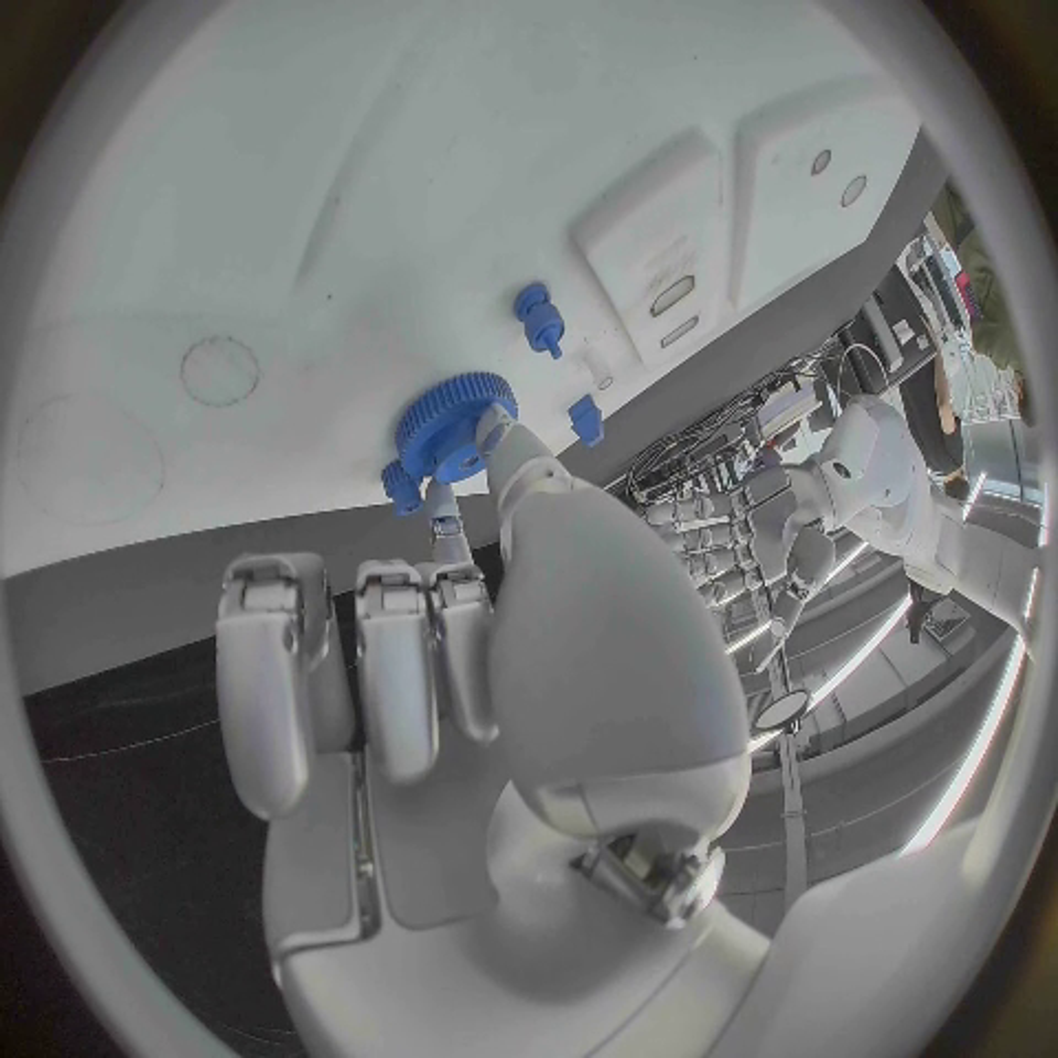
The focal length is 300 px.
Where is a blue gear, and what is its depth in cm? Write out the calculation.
Position in the image: (435, 435)
Edge pixels: (402, 465), (512, 391)
Apparent size = √((512 - 402)² + (465 - 391)²) = 133 px
True size ≈ 5.6 cm
Depth = focal length × true size / apparent size = 300 × 5.6 / 133 = 12.6 cm
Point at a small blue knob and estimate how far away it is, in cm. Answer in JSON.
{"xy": [585, 417], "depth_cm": 18.3}
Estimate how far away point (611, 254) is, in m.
0.078
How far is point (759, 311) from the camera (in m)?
0.169
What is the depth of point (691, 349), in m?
0.186
